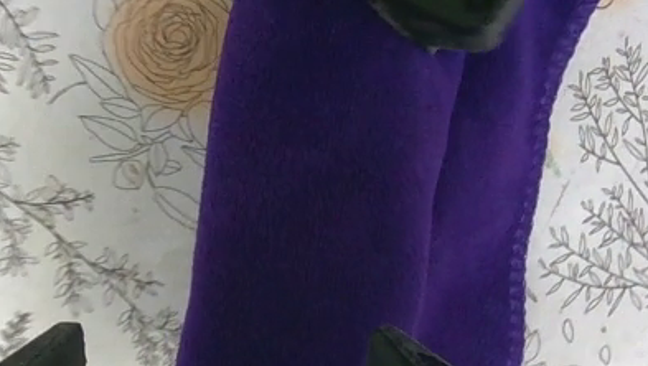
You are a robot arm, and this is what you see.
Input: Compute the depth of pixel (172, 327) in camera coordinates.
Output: 209 mm
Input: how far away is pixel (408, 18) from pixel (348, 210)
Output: 54 mm
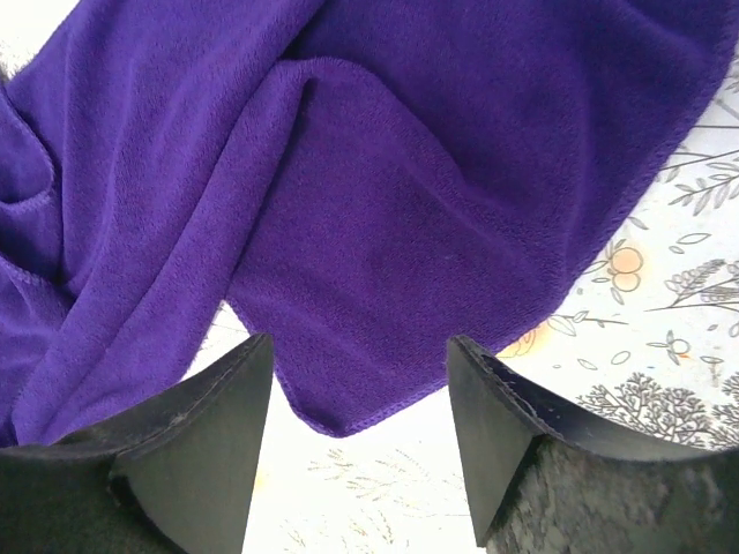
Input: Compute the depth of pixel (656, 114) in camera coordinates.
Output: 168 mm
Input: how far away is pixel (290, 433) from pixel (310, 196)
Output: 124 mm
